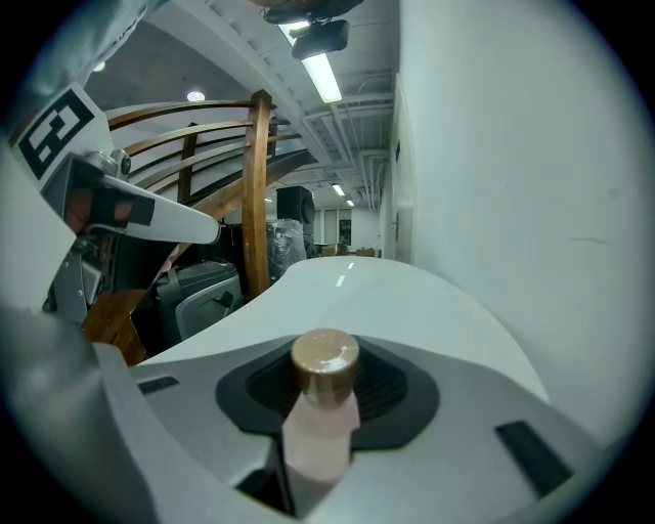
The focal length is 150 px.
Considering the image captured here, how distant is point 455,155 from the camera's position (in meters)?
0.32

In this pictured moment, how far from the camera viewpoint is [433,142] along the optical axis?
1.410ft

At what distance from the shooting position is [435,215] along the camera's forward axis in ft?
1.76

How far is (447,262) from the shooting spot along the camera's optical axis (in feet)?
1.51

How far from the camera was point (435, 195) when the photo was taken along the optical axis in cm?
51.3

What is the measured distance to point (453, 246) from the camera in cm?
41.7

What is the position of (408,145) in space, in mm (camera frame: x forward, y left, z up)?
(708, -459, 656)

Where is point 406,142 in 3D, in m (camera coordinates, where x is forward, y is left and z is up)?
(0.729, -0.463, 0.697)

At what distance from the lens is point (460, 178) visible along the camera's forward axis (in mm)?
331

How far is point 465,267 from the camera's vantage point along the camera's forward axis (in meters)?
0.35

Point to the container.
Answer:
(322, 359)

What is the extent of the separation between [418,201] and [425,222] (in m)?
0.15

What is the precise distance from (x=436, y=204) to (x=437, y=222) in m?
0.07

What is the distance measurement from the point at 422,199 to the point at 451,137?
1.202 ft
